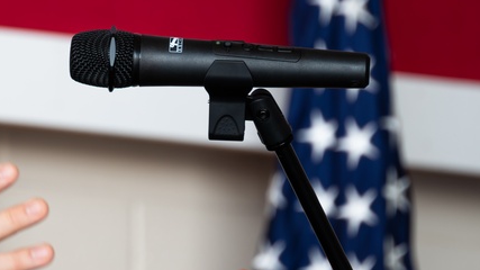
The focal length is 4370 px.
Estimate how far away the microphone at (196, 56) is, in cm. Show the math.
Edge pixels: (70, 58), (370, 58)
Actual size across the line of sight ≈ 26.6 cm
Size in pixels = 370 - 70 = 300 px
Distance = focal length · actual size / size in pixels = 4370 · 26.6 / 300 = 387.5 cm
